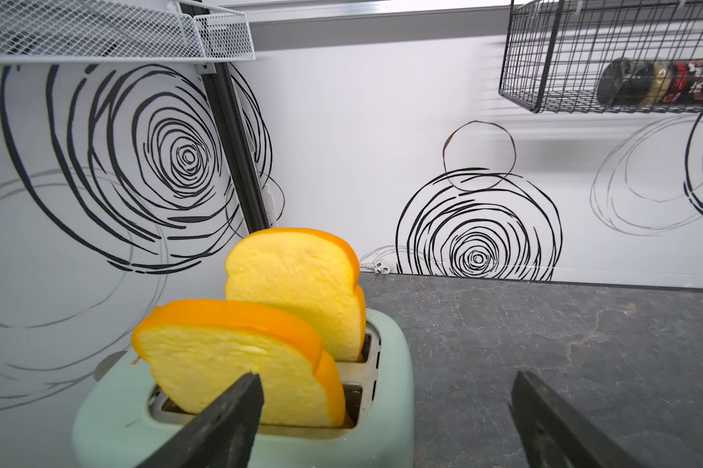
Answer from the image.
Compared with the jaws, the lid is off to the right.
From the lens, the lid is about 24.5 cm away.
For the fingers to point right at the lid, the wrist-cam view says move up.
